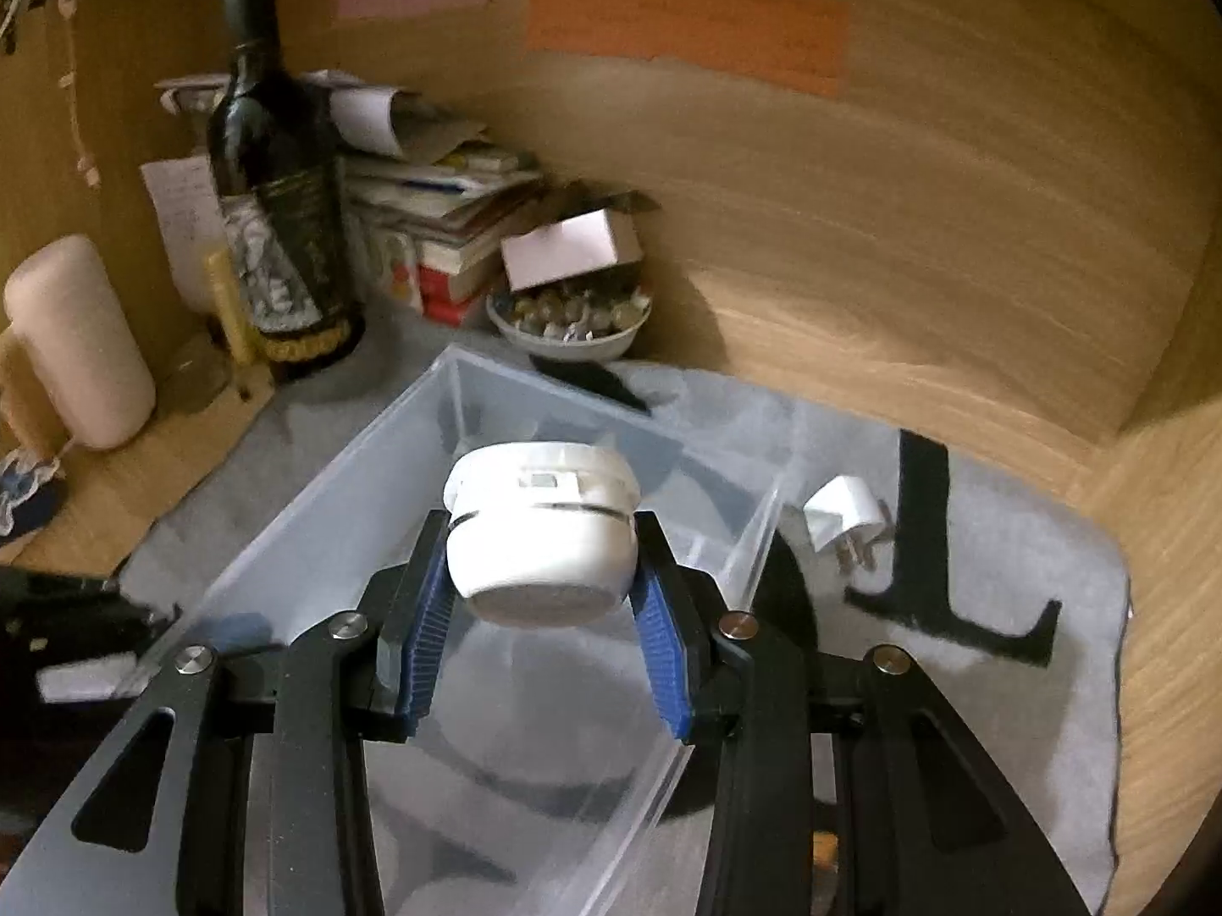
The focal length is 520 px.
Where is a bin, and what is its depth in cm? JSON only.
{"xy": [349, 509], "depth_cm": 20.6}
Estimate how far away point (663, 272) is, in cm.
36.4
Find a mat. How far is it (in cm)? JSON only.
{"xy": [925, 551], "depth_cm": 23.4}
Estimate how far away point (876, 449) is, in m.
0.290
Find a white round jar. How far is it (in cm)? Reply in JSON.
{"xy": [539, 543], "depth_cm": 9.1}
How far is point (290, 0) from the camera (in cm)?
33.5
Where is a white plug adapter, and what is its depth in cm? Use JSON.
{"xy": [844, 521], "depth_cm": 22.4}
